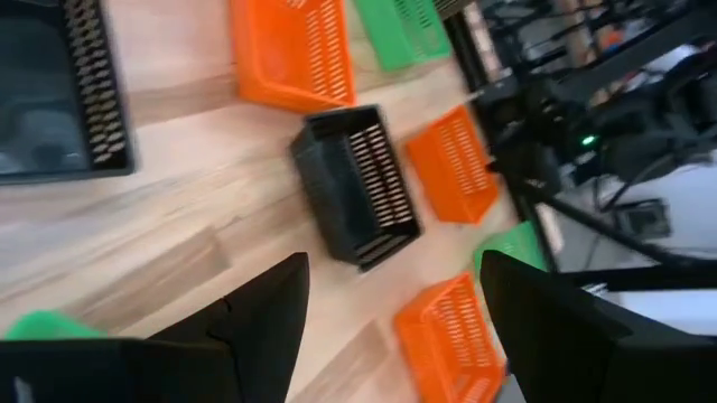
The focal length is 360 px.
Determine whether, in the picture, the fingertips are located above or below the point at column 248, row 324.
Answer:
above
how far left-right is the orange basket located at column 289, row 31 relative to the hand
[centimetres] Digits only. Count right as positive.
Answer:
-9.3
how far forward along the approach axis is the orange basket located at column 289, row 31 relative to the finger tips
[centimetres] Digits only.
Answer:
35.1
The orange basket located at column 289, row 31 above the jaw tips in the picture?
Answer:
yes
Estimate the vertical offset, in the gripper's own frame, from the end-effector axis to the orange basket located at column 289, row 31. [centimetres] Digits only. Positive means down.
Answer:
-10.0
